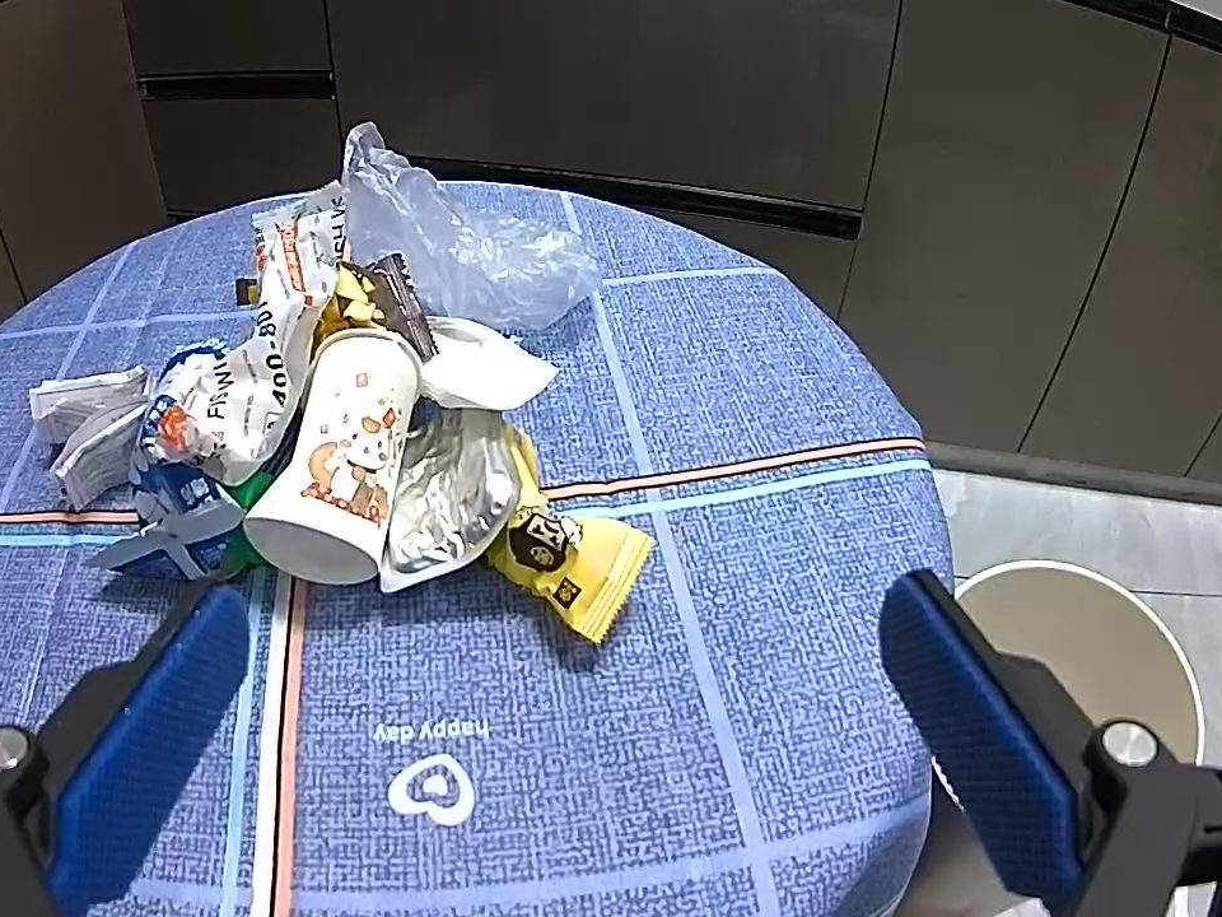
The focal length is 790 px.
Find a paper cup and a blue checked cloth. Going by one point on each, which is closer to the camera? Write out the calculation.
Paper cup: at (321, 525), depth: about 25.4 cm
Blue checked cloth: at (476, 876), depth: about 20.0 cm
Compare the depths: 20.0 < 25.4
Closer: blue checked cloth
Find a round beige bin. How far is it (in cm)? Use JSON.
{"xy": [1071, 617], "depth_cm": 40.1}
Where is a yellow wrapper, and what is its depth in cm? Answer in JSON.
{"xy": [582, 566], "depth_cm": 25.8}
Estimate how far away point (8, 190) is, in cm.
80.2
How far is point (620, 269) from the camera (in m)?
0.47
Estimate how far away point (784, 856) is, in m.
0.20
